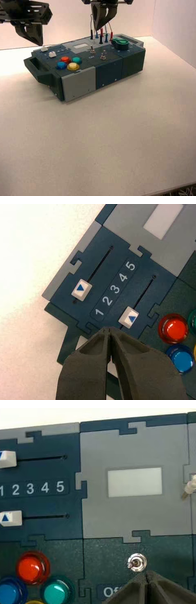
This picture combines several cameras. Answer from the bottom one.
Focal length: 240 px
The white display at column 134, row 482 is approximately 2.6 centimetres in width.
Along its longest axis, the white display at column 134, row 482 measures 5.1 centimetres.
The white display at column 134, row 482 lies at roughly 22.7 centimetres from the camera.
